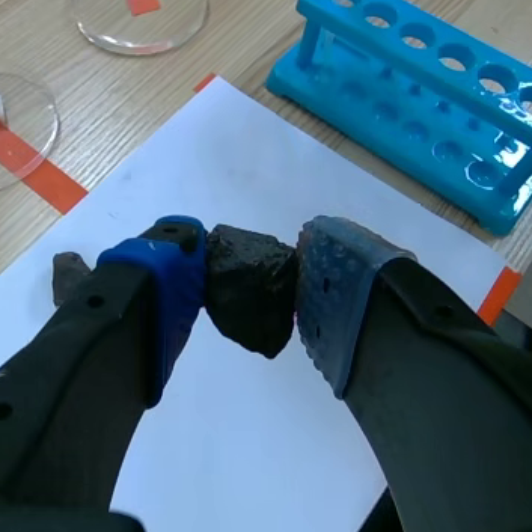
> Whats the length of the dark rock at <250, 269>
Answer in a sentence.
It's about 3.0 cm long.
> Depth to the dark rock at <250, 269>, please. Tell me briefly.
About 13.9 cm from the camera.
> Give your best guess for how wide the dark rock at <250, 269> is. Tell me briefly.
Just about 2.1 cm.
